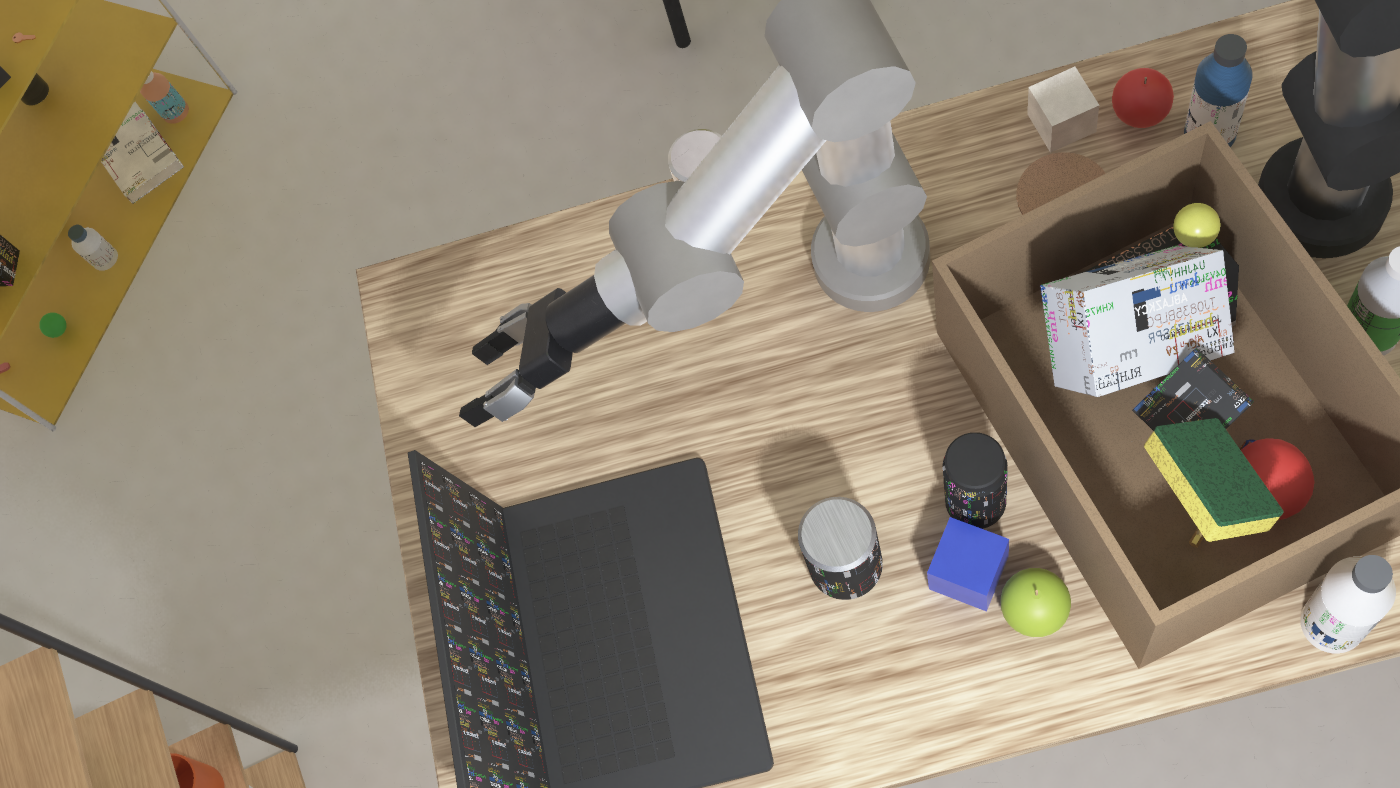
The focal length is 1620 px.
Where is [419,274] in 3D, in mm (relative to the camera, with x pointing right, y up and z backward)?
(-317, 135, -1828)

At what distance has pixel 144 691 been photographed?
213.7 cm

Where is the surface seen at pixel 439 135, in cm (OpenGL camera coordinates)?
(-48.1, 47.7, -298.8)

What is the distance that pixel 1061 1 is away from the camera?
2.878 m

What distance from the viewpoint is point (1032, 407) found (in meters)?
1.472

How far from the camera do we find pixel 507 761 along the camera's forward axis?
1.490 metres

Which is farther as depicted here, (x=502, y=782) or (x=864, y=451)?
(x=864, y=451)

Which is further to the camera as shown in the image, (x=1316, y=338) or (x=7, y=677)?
(x=7, y=677)

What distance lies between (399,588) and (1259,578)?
63.18 inches

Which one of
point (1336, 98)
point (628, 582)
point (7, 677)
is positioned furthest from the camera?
point (7, 677)

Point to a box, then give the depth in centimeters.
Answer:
(1137, 319), 148.0 centimeters

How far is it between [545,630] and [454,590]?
0.538 ft

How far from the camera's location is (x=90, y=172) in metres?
2.788

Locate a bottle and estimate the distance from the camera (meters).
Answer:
(1348, 603), 1.394 meters

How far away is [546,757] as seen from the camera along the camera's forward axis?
1.586 metres

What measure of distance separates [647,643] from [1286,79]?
2.694ft

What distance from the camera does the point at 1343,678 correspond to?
2371 millimetres

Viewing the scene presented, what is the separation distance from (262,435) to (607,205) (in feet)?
4.013

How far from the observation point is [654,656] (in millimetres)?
1605
